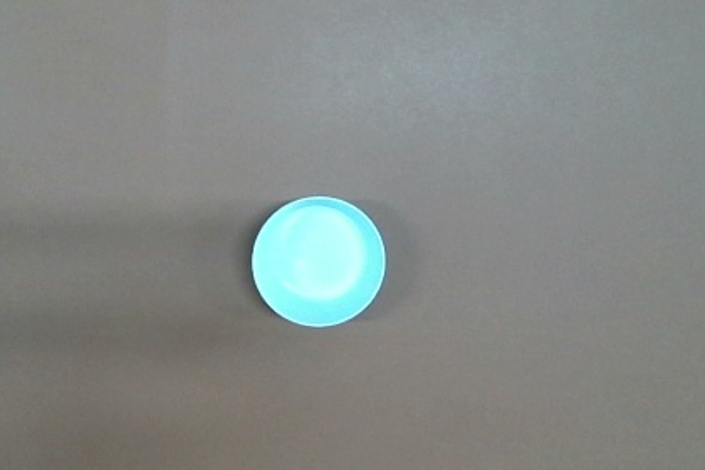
1. Exceeds 5.3 cm in width: the blue bowl? True or false?
true
2. Guess how far the blue bowl is from the lens. No need to be exact.
61 cm
